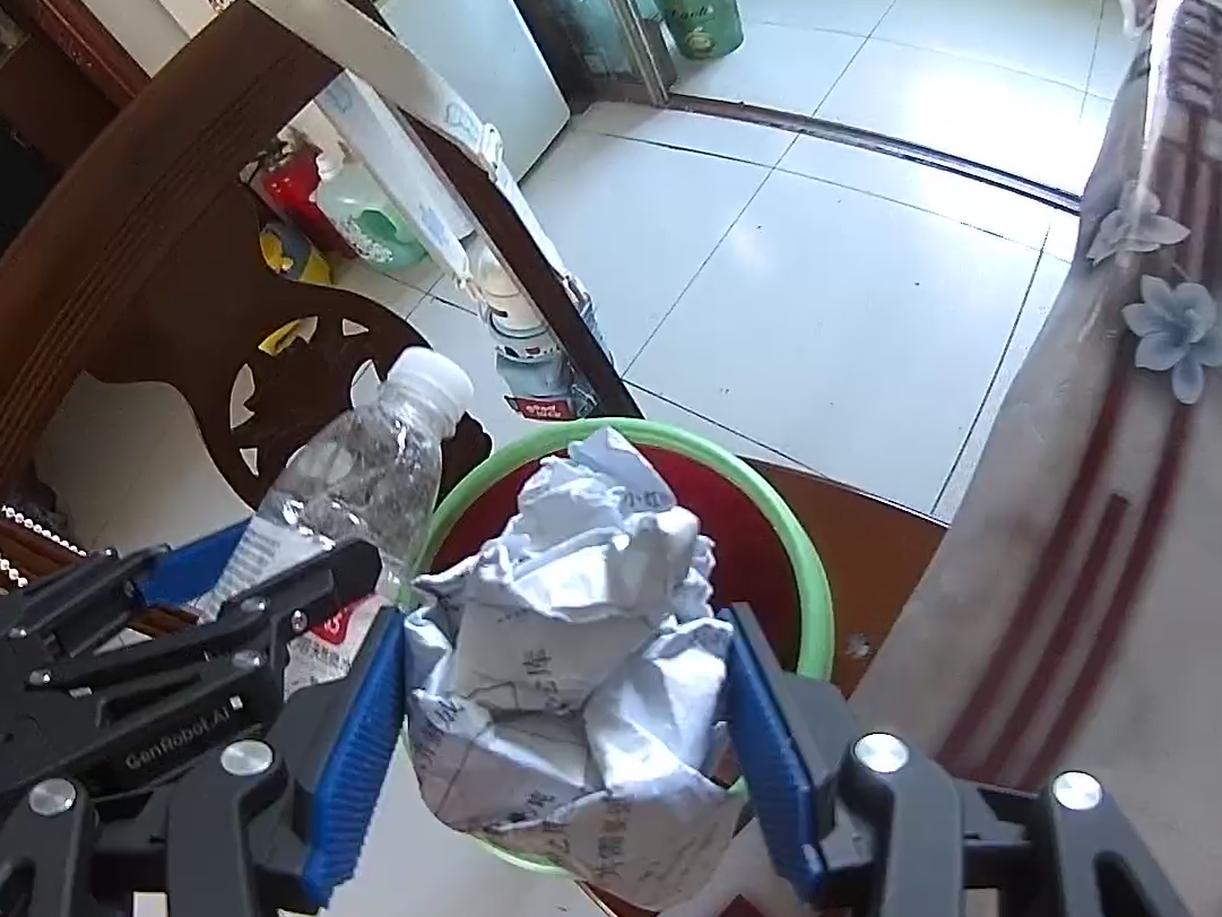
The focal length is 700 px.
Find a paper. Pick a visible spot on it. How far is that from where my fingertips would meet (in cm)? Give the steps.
Where the fingertips would meet: at (571, 636), depth ≈ 12.9 cm
Paper: at (582, 641), depth ≈ 10.3 cm
Forward = object depth - fingertip depth = 10.3 - 12.9 = -2.6 cm
Right of the fingertips ≈ 0.1 cm
Down from the fingertips ≈ -0.7 cm
Distance = √(forward² + right² + down²) = √((-2.6)² + 0.1² + (-0.7)²) = 2.7 cm
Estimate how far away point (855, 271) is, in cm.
116.0
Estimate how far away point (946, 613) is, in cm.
22.0
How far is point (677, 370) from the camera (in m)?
1.21
